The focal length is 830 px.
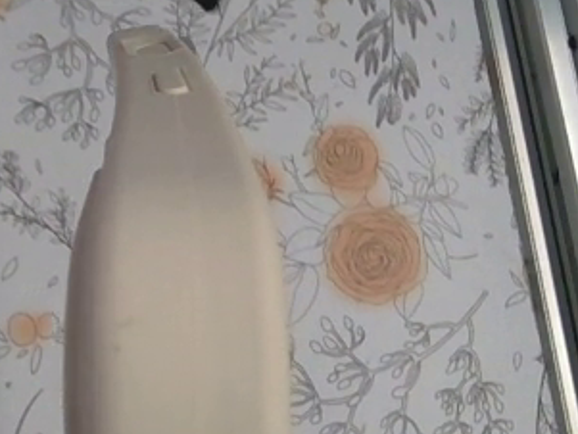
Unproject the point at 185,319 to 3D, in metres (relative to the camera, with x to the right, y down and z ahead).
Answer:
(-0.008, 0.008, 0.065)

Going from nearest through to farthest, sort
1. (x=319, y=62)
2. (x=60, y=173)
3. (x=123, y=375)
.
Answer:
(x=123, y=375) → (x=60, y=173) → (x=319, y=62)

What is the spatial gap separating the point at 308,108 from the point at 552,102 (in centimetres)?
10.2

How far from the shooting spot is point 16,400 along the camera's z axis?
0.993 ft

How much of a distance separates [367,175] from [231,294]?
0.281 meters

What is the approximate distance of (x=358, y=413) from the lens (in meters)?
0.324

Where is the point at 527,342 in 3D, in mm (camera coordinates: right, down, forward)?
(91, 49, 341)

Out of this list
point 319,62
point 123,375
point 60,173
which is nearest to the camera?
point 123,375

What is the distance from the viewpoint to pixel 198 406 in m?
0.064

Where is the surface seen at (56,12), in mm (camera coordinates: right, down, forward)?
(-98, -86, 339)

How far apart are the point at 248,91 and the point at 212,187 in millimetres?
277

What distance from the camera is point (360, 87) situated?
1.159 ft

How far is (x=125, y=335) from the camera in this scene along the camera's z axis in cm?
6.4

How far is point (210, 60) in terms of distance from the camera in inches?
13.55

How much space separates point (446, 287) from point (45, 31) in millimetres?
193

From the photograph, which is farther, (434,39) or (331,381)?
(434,39)

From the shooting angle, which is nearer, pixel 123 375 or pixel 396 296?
pixel 123 375

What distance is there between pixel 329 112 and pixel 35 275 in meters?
0.136

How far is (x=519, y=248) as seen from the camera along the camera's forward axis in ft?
1.146

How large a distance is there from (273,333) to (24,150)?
27.8 cm

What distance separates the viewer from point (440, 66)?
0.361m

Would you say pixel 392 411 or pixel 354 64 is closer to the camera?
pixel 392 411

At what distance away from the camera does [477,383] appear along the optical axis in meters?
0.334
